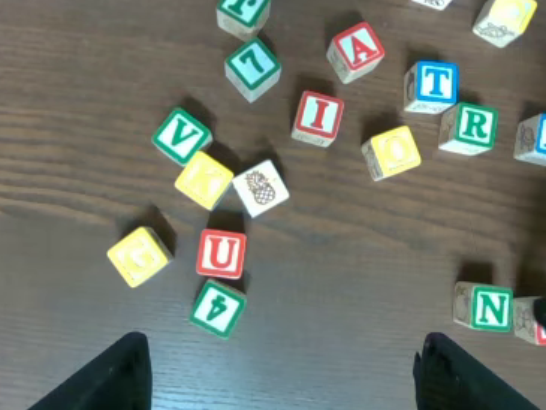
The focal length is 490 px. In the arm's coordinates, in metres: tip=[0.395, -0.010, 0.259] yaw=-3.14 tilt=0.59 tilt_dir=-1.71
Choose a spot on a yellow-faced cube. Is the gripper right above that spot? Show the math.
Yellow-faced cube: pixel (205, 178)
Spot straight below the gripper: (244, 280)
Offset right in the image ≈ -0.028 m
Offset up in the image ≈ 0.070 m
Image right, in the arm's axes = (cos(yaw), sin(yaw)) = (cos(-3.14), sin(-3.14)) = (-1.000, -0.002)
Image up, in the arm's axes = (-sin(yaw), cos(yaw)) = (0.002, -1.000)
Move = offset right × image right + offset up × image up = -0.028 × (-1.000, -0.002) + 0.070 × (0.002, -1.000) = (0.028, -0.070) m
New position = tip + move = (0.395, -0.010) + (0.028, -0.070) = (0.423, -0.080) m
Distance to move = √(0.028² + (-0.070)²) = 0.075 m
Lined up (within 0.02 m)? 0.075 ≥ 0.02, so no
